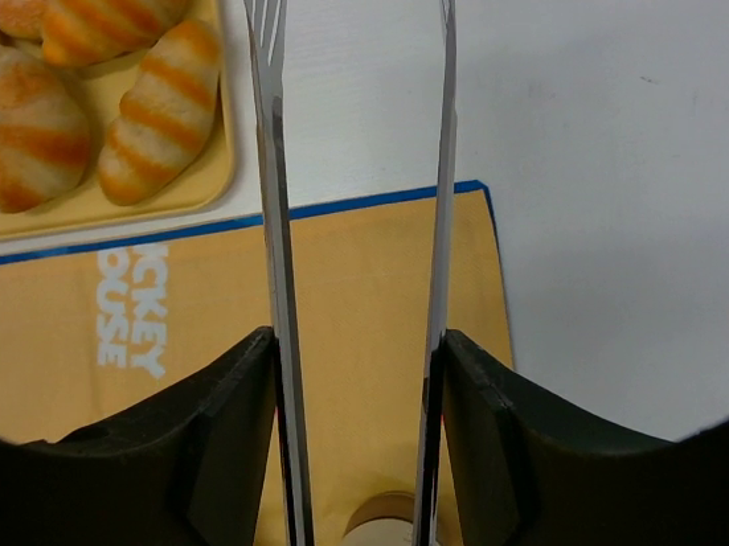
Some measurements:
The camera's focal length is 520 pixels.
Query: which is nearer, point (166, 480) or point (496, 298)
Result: point (166, 480)
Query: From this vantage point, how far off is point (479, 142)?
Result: 32.6 centimeters
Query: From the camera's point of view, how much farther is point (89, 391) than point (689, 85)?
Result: 6.3 centimeters
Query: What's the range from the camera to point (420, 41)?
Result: 33.0 centimeters
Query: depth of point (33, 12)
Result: 33.4 centimeters
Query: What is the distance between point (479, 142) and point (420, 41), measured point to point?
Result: 7.5 centimeters
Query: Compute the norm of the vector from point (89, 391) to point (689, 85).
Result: 44.1 centimeters
